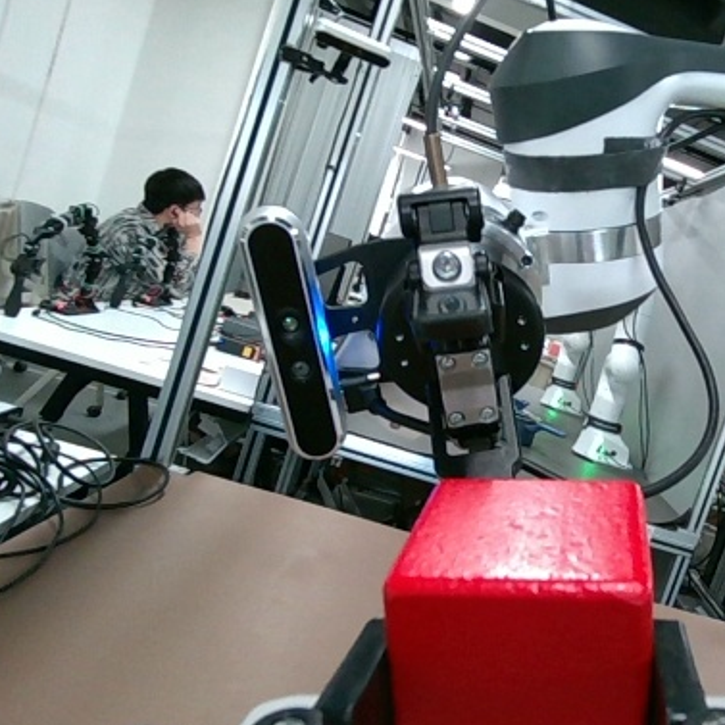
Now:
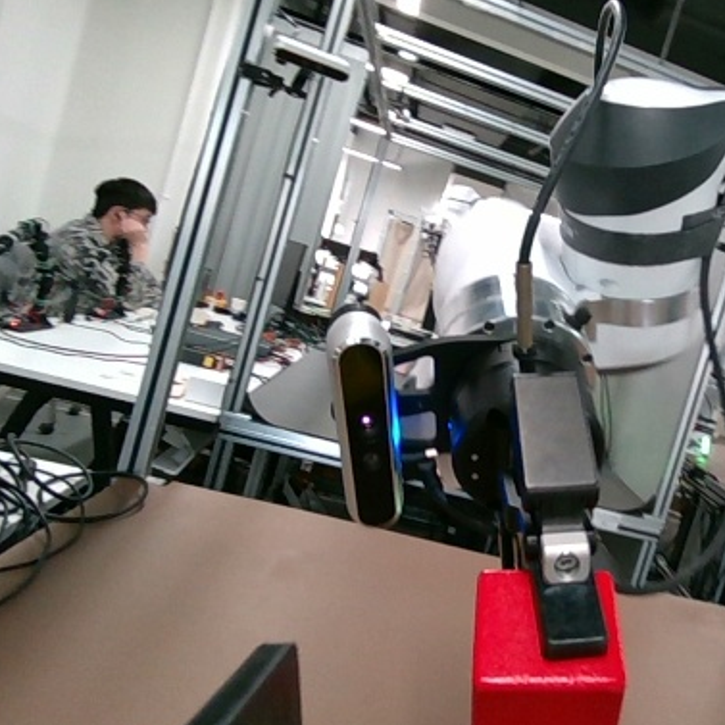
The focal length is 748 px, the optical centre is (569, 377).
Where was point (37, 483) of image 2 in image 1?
[58, 467]
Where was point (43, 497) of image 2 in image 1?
[63, 481]
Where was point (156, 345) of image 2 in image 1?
[186, 327]
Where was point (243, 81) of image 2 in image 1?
[282, 65]
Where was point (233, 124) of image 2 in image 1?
[271, 108]
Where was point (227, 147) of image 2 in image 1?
[264, 131]
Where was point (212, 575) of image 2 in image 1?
[224, 571]
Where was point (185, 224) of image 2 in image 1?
[220, 205]
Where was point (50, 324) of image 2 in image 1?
[97, 308]
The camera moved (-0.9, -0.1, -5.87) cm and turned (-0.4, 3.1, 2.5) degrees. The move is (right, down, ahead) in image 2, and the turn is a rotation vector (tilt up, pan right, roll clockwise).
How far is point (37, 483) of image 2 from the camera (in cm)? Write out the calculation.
Match in image 1: (58, 467)
Lens distortion: small
Corrected for the turn = (58, 467) rotated by (0.4, -3.1, -2.5) degrees = (1, 489)
Disparity in x = 1 - 37 = -36 px
Pixels from centre = 1 - 569 = -568 px
Depth = (focal length · move right - pixels from centre · move ahead) / disparity = (748 · (-0.9) - (-568) · (-5.87)) / (-36) = (-673.2 - 3334.16) / (-36) = -4007.36 / (-36) = 111.3 cm
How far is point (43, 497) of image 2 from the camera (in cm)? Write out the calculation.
Match in image 1: (63, 481)
Lens distortion: small
Corrected for the turn = (63, 481) rotated by (0.4, -3.1, -2.5) degrees = (8, 503)
Disparity in x = 8 - 43 = -35 px
Pixels from centre = 8 - 569 = -561 px
Depth = (focal length · move right - pixels from centre · move ahead) / disparity = (748 · (-0.9) - (-561) · (-5.87)) / (-35) = (-673.2 - 3293.07) / (-35) = -3966.27 / (-35) = 113.3 cm
